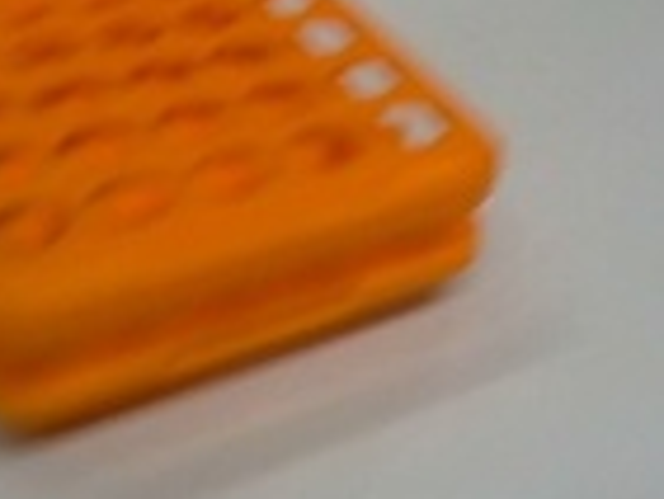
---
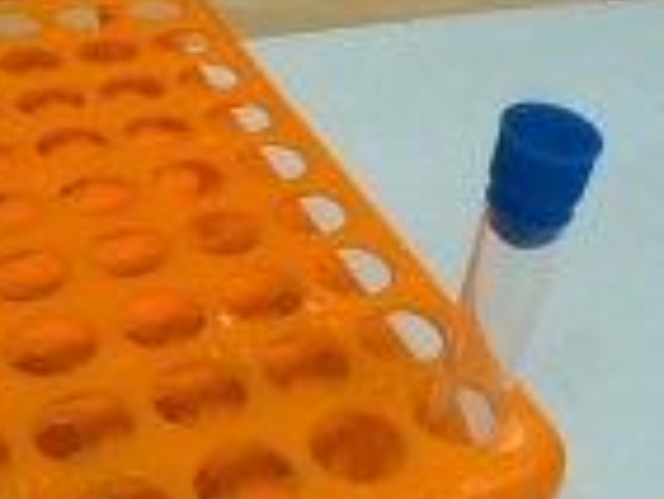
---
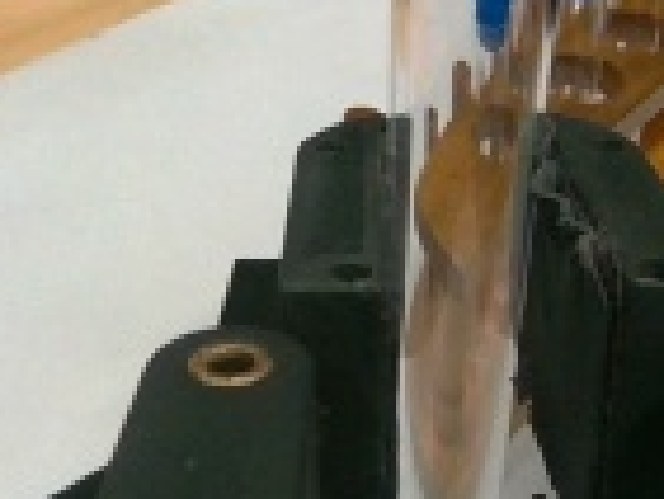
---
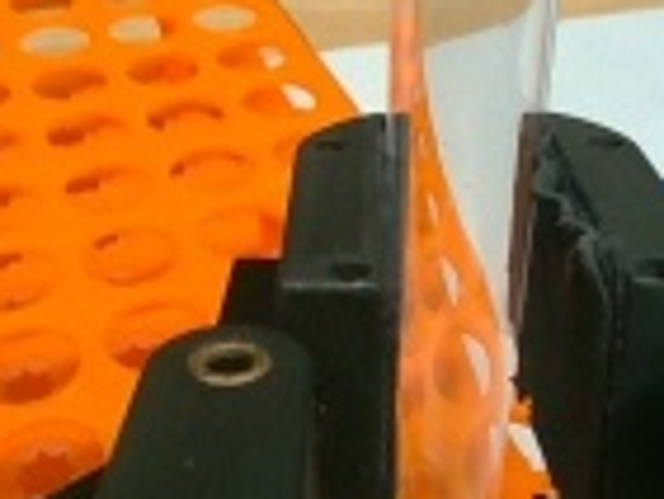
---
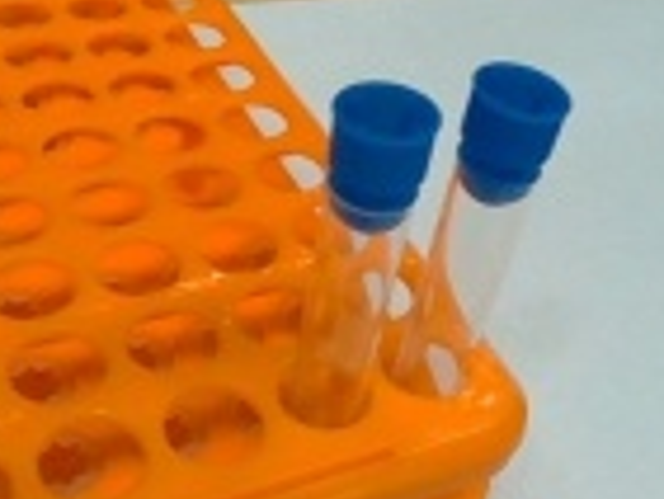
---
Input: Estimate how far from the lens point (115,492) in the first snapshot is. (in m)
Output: 0.217 m.
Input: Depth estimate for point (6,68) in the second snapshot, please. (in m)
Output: 0.291 m.
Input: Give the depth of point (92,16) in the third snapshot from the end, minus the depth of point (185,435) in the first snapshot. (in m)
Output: 0.242 m.
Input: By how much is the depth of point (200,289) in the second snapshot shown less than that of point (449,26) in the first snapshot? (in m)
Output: 0.147 m.
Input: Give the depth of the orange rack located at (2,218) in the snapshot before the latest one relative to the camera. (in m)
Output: 0.204 m.
